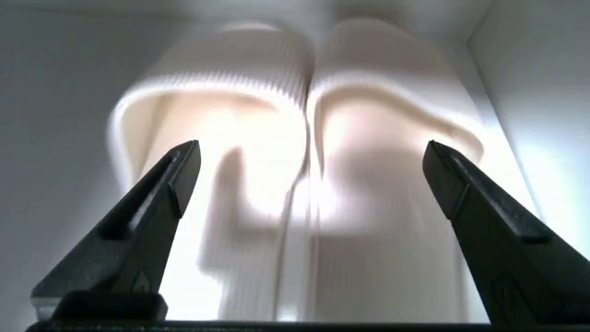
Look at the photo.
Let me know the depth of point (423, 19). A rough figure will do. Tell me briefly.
In this image, the depth of point (423, 19) is roughly 24 cm.

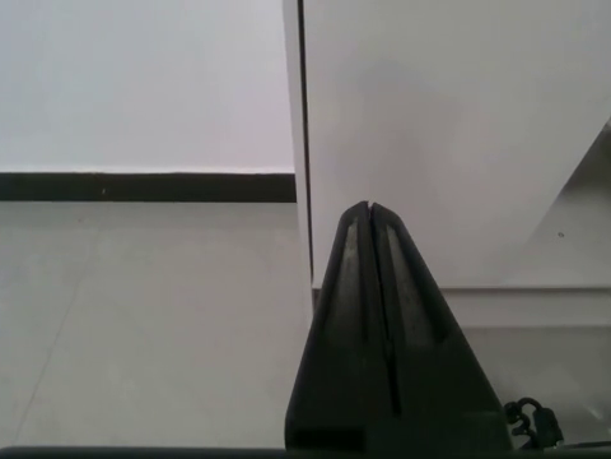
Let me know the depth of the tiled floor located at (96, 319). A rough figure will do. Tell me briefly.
In this image, the depth of the tiled floor located at (96, 319) is roughly 60 cm.

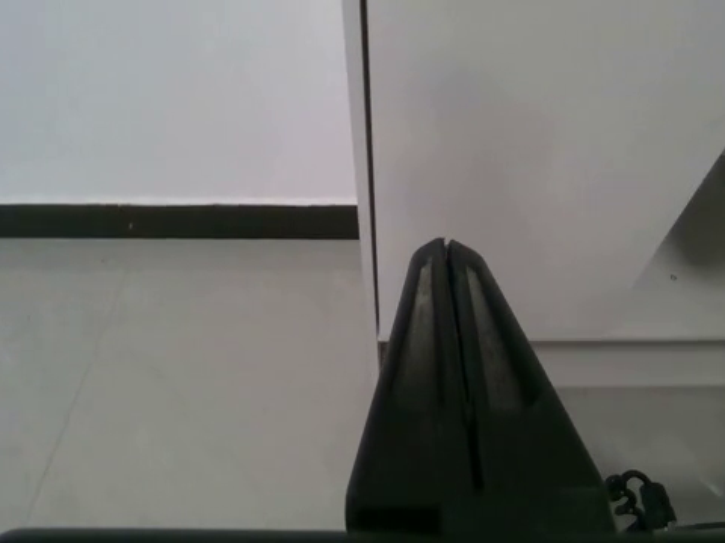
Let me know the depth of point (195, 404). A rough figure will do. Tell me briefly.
In this image, the depth of point (195, 404) is roughly 58 cm.

